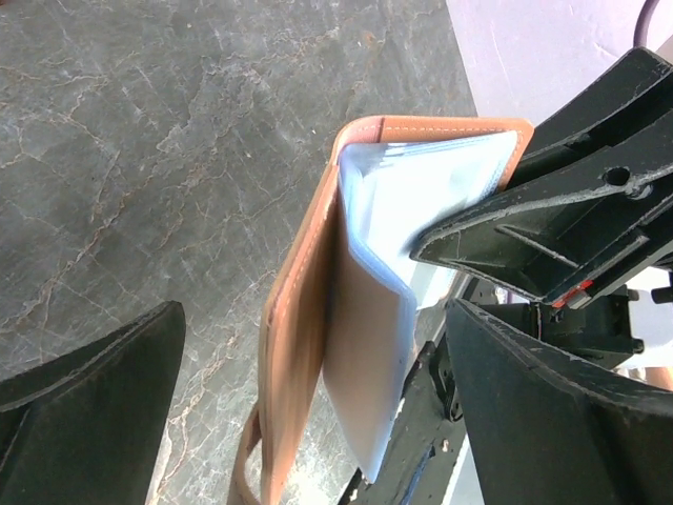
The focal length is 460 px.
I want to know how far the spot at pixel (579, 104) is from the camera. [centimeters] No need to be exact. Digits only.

19

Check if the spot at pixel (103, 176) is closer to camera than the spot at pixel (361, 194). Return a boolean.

false

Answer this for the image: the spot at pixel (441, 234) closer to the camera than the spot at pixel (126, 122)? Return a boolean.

true

